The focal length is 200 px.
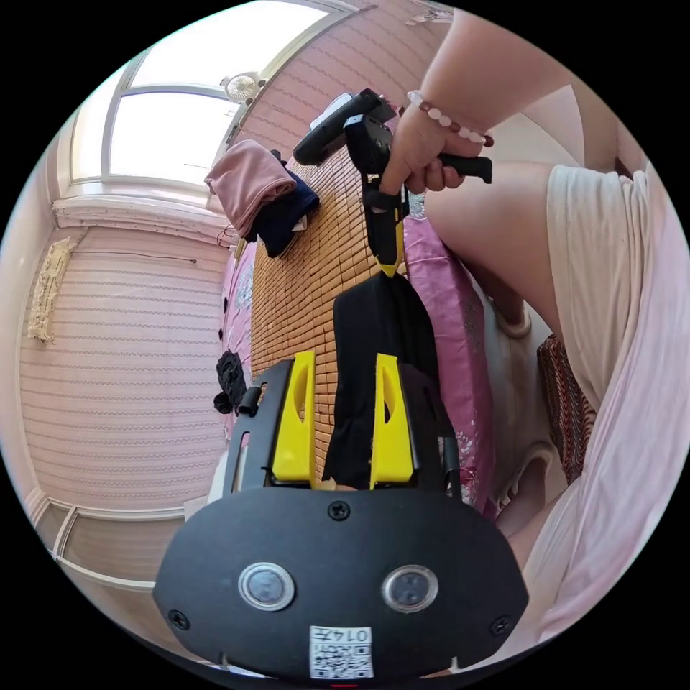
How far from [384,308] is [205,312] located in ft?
6.617

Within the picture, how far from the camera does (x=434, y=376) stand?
0.895ft

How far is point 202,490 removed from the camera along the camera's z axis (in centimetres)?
134.2

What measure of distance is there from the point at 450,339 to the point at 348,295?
8.18 inches

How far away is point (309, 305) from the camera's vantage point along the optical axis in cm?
52.3

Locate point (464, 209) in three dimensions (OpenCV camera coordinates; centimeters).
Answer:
(14.8, -18.1, 19.4)

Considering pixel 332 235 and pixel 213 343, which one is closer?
pixel 332 235

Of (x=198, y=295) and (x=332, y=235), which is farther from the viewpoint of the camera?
(x=198, y=295)

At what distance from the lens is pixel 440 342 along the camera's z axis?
281 mm

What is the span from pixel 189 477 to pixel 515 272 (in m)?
2.354

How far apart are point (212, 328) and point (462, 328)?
6.831 ft

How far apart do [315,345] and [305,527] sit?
464 millimetres

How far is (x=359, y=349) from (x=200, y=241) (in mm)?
2345

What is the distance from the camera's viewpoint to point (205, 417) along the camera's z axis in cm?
154.9

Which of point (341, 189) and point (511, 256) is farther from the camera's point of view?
point (341, 189)

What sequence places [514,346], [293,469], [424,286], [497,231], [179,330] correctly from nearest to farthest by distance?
[293,469], [497,231], [424,286], [514,346], [179,330]

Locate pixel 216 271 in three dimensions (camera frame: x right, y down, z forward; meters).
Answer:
(-1.378, -0.845, 1.764)

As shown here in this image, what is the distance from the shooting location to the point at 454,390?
0.270m

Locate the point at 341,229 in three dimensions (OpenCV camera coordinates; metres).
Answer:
(-0.015, -0.292, 0.433)

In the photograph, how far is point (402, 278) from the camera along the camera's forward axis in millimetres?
287

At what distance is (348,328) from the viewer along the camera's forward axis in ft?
1.266

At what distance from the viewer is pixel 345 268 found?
41.8 cm

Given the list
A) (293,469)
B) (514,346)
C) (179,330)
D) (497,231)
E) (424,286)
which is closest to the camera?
(293,469)
